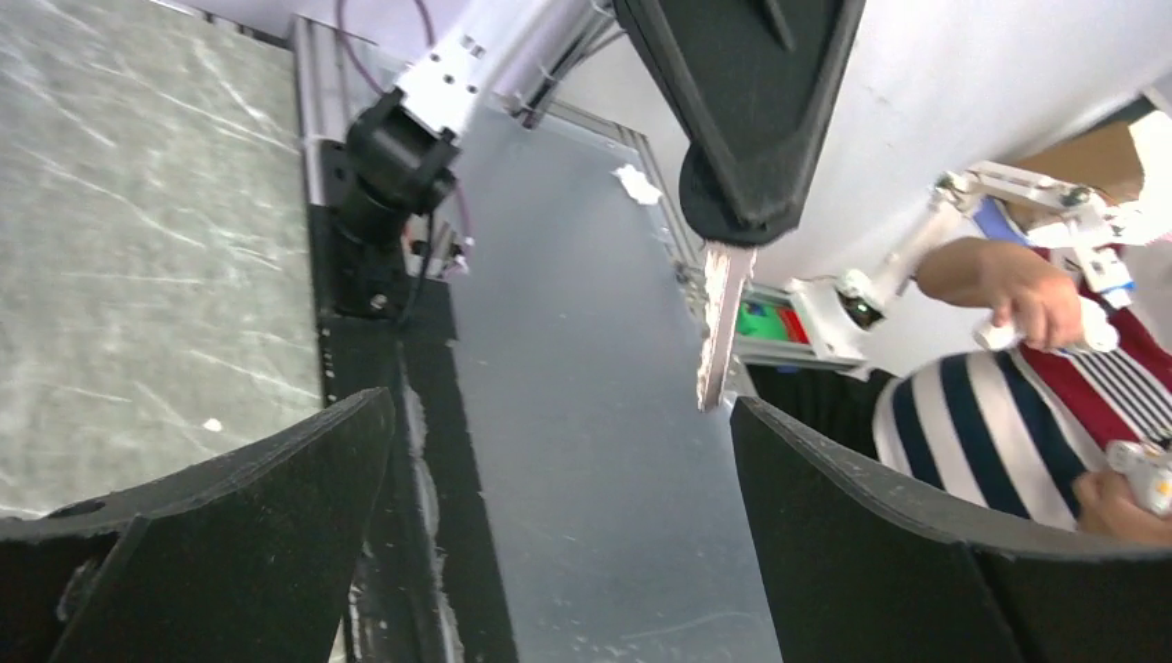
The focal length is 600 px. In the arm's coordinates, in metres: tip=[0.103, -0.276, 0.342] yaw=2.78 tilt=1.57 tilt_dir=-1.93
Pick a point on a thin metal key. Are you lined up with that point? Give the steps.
Thin metal key: at (730, 258)
Going straight down, the gripper lands at: (275, 645)
Error right in the picture ~ 0.009 m
Error up in the picture ~ 0.011 m
Picture right, in the arm's axes = (cos(yaw), sin(yaw)) = (cos(2.78), sin(2.78)) = (-0.935, 0.354)
Picture up, in the arm's axes = (-sin(yaw), cos(yaw)) = (-0.354, -0.935)
Move = error right * picture right + error up * picture up = 0.009 * (-0.935, 0.354) + 0.011 * (-0.354, -0.935) = (-0.012, -0.007) m
New position = tip + move = (0.103, -0.276) + (-0.012, -0.007) = (0.091, -0.283) m
Length of the move = sqrt((-0.012)**2 + (-0.007)**2) = 0.014 m
Lined up (within 0.02 m)? 0.014 < 0.02, so yes
